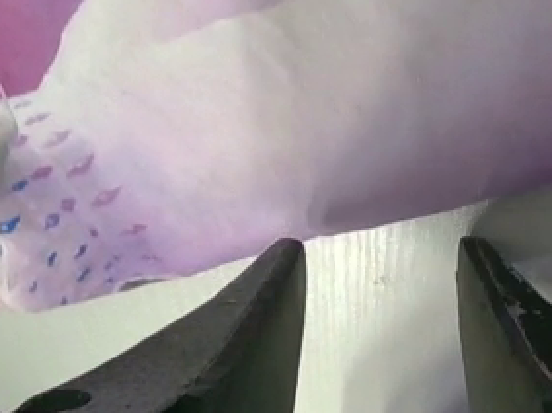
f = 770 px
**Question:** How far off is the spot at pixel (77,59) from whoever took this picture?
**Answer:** approximately 17 centimeters

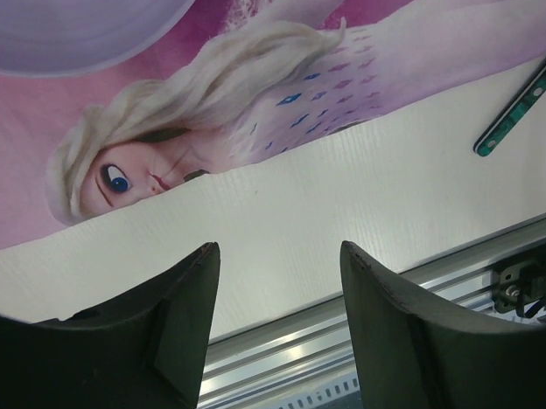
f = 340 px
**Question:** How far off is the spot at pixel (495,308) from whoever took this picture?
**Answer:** approximately 37 centimeters

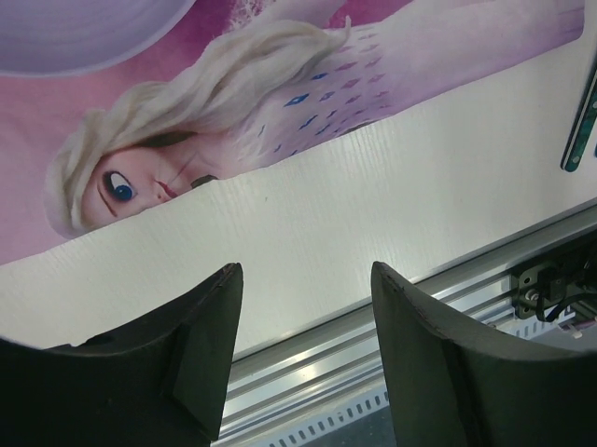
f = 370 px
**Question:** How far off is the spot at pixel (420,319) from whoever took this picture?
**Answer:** approximately 9 centimeters

